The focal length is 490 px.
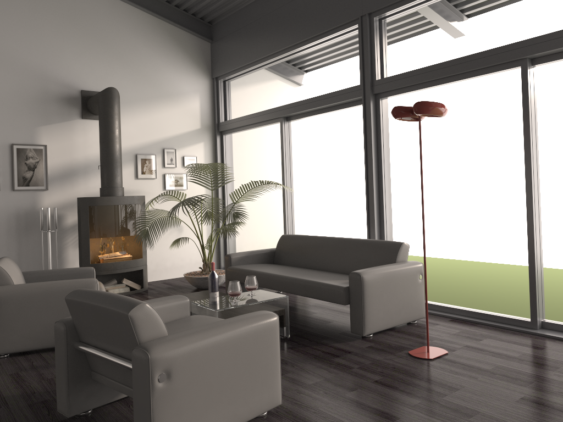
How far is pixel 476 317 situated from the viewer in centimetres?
434

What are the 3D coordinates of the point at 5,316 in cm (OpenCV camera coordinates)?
(-211, 95, 372)

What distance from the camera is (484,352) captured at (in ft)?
11.4

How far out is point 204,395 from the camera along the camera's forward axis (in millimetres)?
2249

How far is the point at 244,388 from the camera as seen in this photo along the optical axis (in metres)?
2.44

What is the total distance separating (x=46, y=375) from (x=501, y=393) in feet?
9.58

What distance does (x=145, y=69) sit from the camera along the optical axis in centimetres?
707

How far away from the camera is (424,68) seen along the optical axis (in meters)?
4.66

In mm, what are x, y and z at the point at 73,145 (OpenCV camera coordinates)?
(-2744, -610, 6424)

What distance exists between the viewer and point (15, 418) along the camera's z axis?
8.77 feet

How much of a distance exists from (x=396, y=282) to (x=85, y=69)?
497 cm

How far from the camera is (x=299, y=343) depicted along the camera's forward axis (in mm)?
3859

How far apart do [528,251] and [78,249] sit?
16.2ft

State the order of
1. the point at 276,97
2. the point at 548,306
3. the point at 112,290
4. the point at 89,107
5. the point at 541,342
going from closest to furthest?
the point at 541,342 → the point at 548,306 → the point at 112,290 → the point at 89,107 → the point at 276,97

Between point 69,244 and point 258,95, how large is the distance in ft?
12.6

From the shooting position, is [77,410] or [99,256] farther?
[99,256]

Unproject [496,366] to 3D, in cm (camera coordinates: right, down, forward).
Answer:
(142, 115, 321)

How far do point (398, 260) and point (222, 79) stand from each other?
14.6 feet

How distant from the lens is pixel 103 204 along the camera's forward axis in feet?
19.5

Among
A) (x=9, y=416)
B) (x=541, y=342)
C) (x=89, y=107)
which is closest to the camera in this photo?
(x=9, y=416)

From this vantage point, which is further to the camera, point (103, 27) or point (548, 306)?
point (103, 27)

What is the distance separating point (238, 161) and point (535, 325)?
517cm
